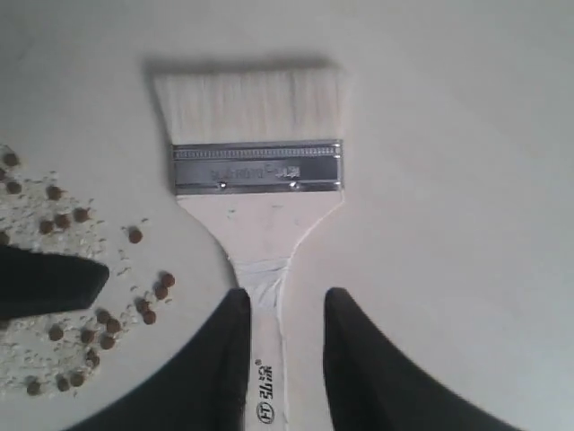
Q1. what is distance of point (300,365) to the camera
A. 4.5in
B. 10.3in
C. 2.9in
D. 6.8in
A1. B.

Q2. Depth to the bristles at (252,103), please.
A. 20.6in
B. 10.1in
A2. B.

Q3. Point (191,250) is how far from the camera?
A. 10.3in
B. 5.1in
A3. A.

Q4. Depth reading at point (569,138)?
A. 3.2in
B. 4.6in
C. 9.6in
D. 6.7in
A4. C.

Q5. Roughly how far is the bristles at (252,103) from point (312,308) in the actual scene?
A. 20.1in
B. 9.9in
C. 4.9in
D. 40.9in
A5. C.

Q6. how far is it point (39,136) to point (300,365)
A. 14.1in
B. 8.1in
A6. B.

Q7. Tell me the distance from the viewpoint to point (415,31).
A. 14.2in
B. 9.8in
A7. B.

Q8. Point (415,31) is how far from point (569,138)?
A. 4.0in
B. 2.6in
A8. A.

